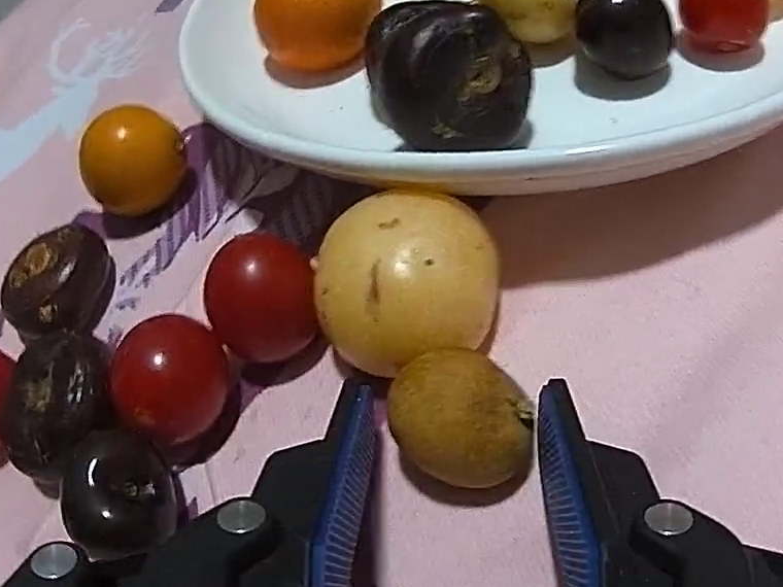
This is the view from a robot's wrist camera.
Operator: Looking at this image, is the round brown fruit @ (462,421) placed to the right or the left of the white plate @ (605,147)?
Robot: left
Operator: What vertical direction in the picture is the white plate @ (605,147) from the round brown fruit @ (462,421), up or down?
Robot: up
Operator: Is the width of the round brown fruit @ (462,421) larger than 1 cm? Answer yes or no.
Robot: yes
